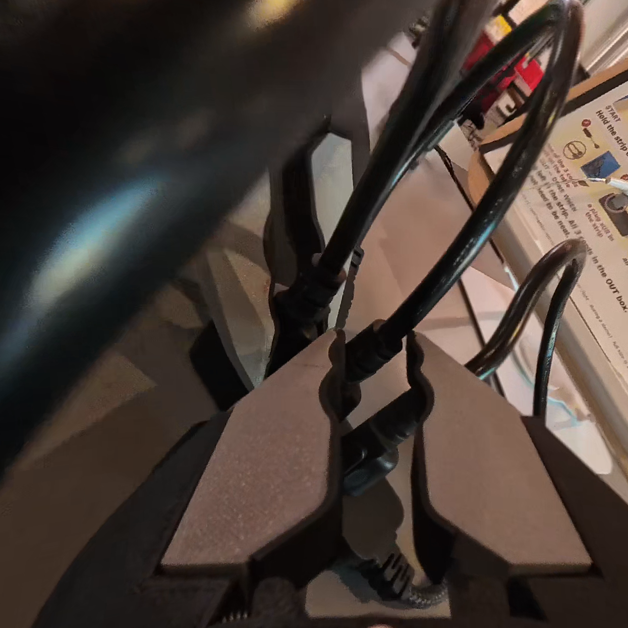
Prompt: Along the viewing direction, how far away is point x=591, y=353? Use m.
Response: 0.233 m

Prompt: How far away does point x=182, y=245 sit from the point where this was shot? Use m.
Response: 0.040 m

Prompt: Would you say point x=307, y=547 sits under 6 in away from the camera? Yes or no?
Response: yes

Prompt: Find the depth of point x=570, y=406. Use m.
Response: 0.369 m

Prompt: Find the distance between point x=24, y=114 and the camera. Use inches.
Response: 1.4 in

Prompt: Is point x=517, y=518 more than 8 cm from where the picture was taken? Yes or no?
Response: no

